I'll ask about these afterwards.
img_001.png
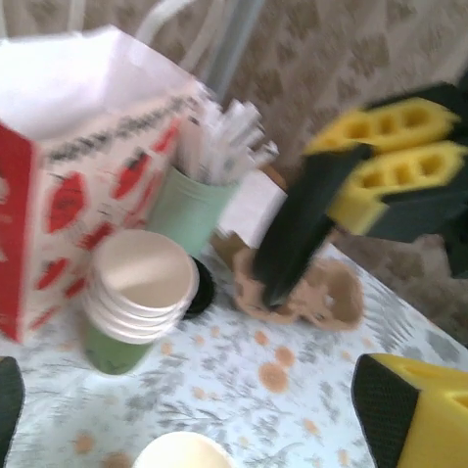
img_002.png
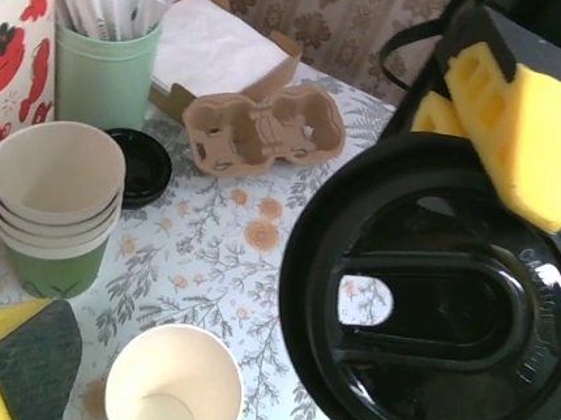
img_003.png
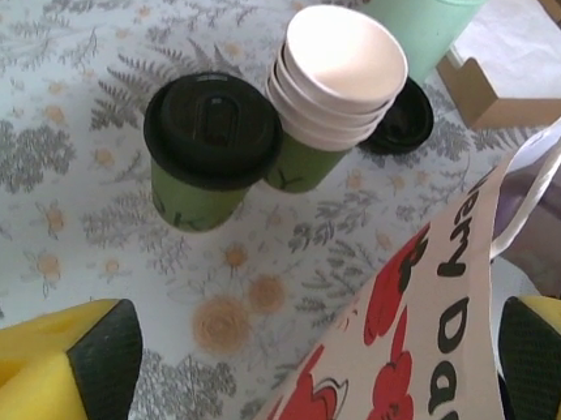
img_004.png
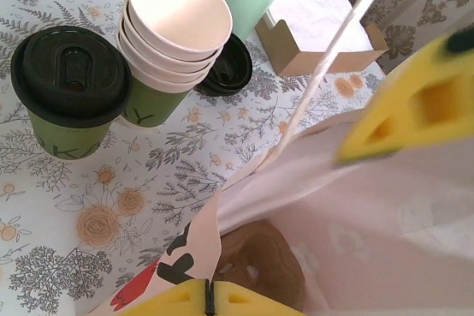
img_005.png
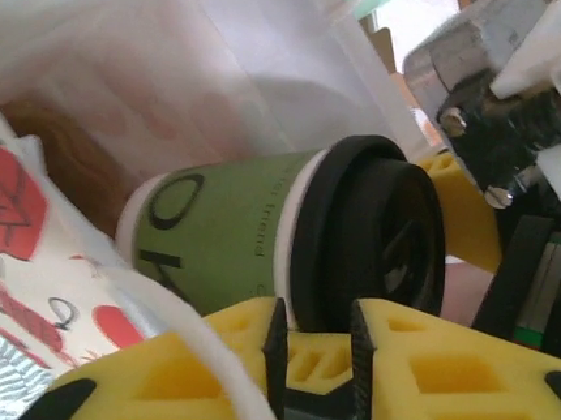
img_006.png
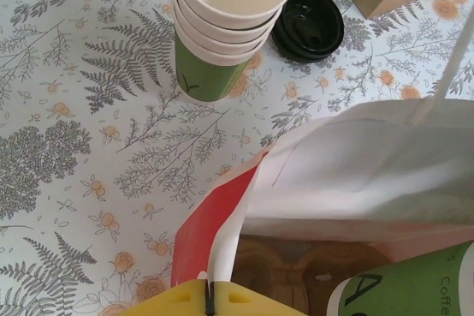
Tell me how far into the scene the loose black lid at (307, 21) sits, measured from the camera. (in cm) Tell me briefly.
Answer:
Approximately 41.8 centimetres.
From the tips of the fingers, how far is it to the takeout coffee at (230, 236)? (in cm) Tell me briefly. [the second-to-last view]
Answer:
I'd put it at 8.0 centimetres.
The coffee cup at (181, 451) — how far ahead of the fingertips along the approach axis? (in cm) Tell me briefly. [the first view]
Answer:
The coffee cup at (181, 451): 12.0 centimetres.
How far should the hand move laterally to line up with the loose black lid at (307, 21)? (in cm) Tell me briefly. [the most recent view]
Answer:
For the loose black lid at (307, 21): 12.8 centimetres right.
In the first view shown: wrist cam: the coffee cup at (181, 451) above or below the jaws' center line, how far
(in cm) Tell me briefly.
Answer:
20.7 centimetres down in the tool frame.
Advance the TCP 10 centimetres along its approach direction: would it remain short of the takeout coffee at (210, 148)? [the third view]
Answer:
yes
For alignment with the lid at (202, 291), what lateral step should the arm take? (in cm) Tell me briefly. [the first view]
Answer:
2.7 centimetres right.
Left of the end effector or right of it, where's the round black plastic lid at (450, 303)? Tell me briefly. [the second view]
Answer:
I'd say right.
